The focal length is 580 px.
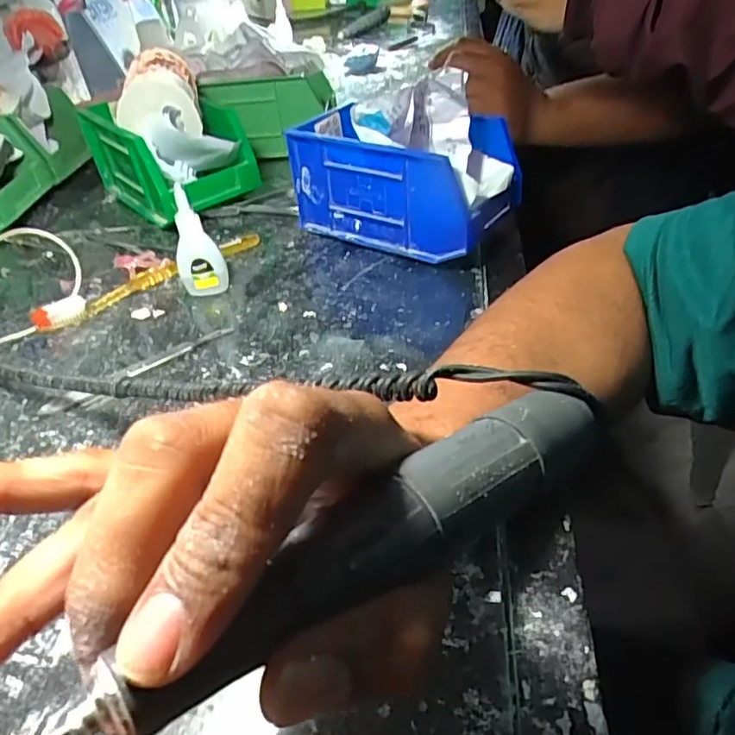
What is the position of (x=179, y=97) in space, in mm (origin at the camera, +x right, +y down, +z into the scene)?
(-163, -234, 505)

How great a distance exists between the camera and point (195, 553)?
99 millimetres

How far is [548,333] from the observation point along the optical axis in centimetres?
28.4

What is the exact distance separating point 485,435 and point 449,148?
0.354 meters

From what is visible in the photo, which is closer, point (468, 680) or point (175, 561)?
point (175, 561)

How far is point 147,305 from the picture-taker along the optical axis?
1.472 ft

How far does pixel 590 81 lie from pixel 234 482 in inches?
29.02

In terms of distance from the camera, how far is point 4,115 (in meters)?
0.580

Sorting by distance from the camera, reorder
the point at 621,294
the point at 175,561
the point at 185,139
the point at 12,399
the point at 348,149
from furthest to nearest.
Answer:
the point at 185,139 > the point at 348,149 > the point at 12,399 > the point at 621,294 > the point at 175,561

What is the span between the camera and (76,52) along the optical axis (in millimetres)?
847

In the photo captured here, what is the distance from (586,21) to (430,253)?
206 mm

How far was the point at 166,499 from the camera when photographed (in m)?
0.112

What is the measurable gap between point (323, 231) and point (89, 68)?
61.5 cm

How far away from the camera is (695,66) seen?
395 millimetres

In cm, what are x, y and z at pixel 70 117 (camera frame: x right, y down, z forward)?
(-33.9, -28.5, 66.3)

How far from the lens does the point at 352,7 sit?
133.2cm

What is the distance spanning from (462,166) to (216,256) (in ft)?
0.664

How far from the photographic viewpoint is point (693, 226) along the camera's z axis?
297 millimetres

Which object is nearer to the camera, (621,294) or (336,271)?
(621,294)

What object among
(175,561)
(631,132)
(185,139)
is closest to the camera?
(175,561)

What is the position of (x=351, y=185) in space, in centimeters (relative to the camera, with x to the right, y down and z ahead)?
(-1.3, -14.5, 46.2)

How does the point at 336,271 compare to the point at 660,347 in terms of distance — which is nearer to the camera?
the point at 660,347

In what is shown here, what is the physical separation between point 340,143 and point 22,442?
299 mm
